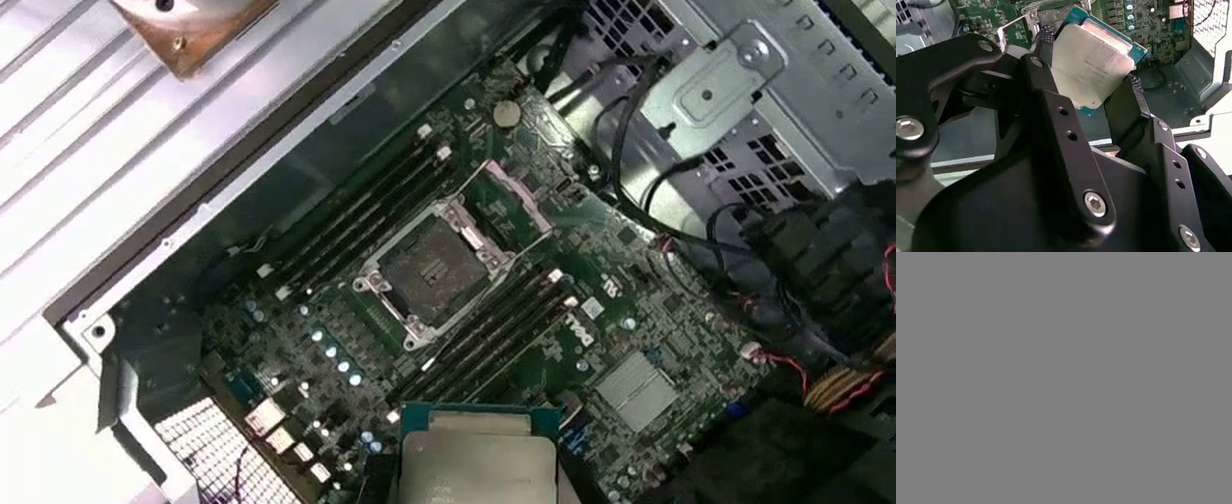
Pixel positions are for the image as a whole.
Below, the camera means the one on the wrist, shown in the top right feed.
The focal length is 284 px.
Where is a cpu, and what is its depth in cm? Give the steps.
Location: (1090, 64)
Endpoints: (1054, 41), (1118, 84)
Apparent size = √((1118 − 1054)² + (84 − 41)²) = 77 px
Real size ≈ 4.2 cm
Distance from the camera = focal length × real size ÷ apparent size = 284 × 4.2 ÷ 77 = 15.5 cm
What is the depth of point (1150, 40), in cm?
40.1
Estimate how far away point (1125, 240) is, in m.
0.065
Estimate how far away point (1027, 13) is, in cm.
37.7
